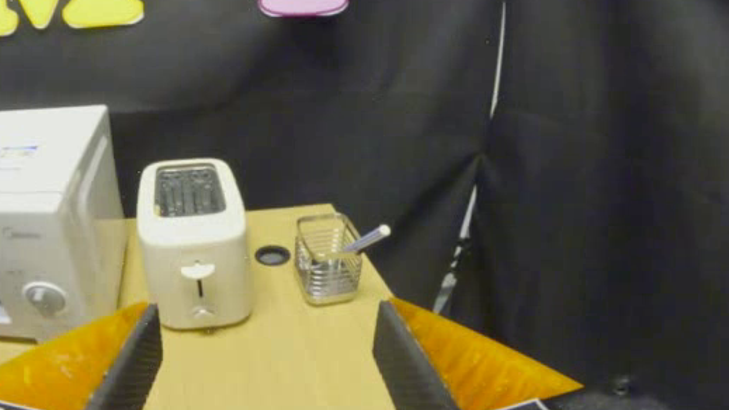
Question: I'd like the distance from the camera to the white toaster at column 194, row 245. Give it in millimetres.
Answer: Somewhere near 441 millimetres.

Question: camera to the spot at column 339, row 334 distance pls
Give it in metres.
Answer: The depth is 0.535 metres.

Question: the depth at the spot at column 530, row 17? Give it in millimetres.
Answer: 773 millimetres from the camera.

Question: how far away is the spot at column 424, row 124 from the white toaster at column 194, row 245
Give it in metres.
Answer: 0.629 metres or so.

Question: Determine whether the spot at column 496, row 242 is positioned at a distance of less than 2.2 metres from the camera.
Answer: yes

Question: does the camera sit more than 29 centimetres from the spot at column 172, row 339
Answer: yes

